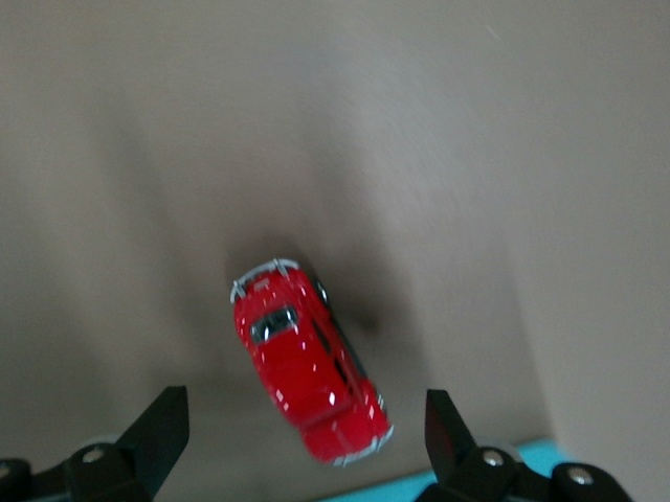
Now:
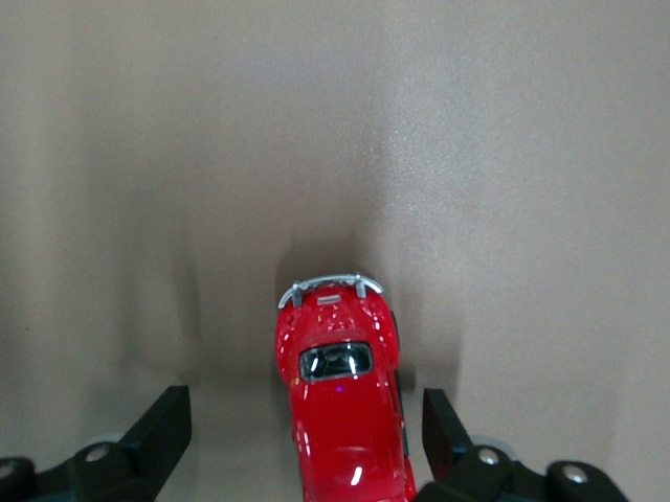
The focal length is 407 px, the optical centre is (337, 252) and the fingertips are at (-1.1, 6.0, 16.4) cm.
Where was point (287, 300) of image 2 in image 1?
[235, 295]
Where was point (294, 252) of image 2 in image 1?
[233, 259]
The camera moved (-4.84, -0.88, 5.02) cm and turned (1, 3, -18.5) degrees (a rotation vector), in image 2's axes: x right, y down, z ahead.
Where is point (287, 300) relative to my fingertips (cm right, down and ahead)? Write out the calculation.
In image 1: (235, 295)
Lens distortion: small
Without the rotation = (235, 295) rotated by (-1, -3, 18.5) degrees = (203, 264)
Shift in x = 203 - 287 = -84 px
Pixels from centre = 203 - 337 = -134 px
Depth = (focal length × move right - pixels from centre × move ahead) / shift = (407 × (-4.84) - (-134) × 5.02) / (-84) = (-1969.88 - (-672.68)) / (-84) = -1297.2 / (-84) = 15.4 cm
Right of the camera = (x - centre x) × depth / focal length = (287 - 337) × 15.4 / 407 = -1.9 cm
Down from the camera = (y - centre y) × depth / focal length = (300 - 252) × 15.4 / 407 = 1.8 cm
From the fingertips = (right, down, depth) - fingertips = (-1.9, 1.8, 15.4) - (-1.1, 6.0, 16.4) = (-0.8, -4.2, -1.0) cm
Is that point where the fingertips would close? no
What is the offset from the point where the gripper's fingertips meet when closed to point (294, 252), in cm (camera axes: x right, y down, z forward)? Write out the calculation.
In image 1: (233, 259)
Lens distortion: small
Without the rotation = (233, 259) rotated by (-1, -3, 18.5) degrees = (212, 229)
Shift in x = 212 - 294 = -82 px
Pixels from centre = 212 - 337 = -125 px
Depth = (focal length × move right - pixels from centre × move ahead) / shift = (407 × (-4.84) - (-125) × 5.02) / (-82) = (-1969.88 - (-627.5)) / (-82) = -1342.38 / (-82) = 16.4 cm
Right of the camera = (x - centre x) × depth / focal length = (294 - 337) × 16.4 / 407 = -1.7 cm
Down from the camera = (y - centre y) × depth / focal length = (252 - 252) × 16.4 / 407 = 0.0 cm
From the fingertips = (right, down, depth) - fingertips = (-1.7, 0.0, 16.4) - (-1.1, 6.0, 16.4) = (-0.6, -6.0, 0.0) cm
Is that point where the fingertips would close? no
